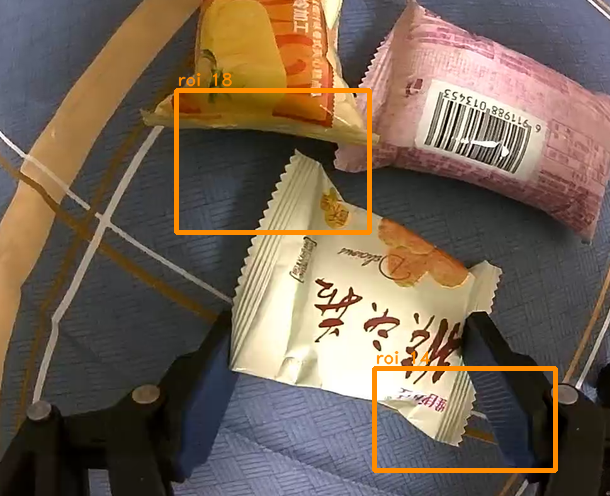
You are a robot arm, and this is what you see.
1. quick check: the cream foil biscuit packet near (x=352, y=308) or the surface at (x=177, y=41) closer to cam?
cream foil biscuit packet near (x=352, y=308)
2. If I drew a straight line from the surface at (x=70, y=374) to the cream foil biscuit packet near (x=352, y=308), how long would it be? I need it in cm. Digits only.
11.0
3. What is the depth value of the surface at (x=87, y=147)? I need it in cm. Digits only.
12.6
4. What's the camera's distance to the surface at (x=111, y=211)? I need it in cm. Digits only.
12.6
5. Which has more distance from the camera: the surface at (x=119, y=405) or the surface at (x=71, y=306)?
surface at (x=71, y=306)
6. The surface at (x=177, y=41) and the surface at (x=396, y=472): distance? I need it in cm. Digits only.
18.6
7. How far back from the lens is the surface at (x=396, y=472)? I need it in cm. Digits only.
12.8
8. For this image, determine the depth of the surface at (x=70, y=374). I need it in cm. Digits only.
12.3
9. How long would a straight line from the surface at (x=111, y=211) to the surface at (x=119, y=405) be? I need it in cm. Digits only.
7.4
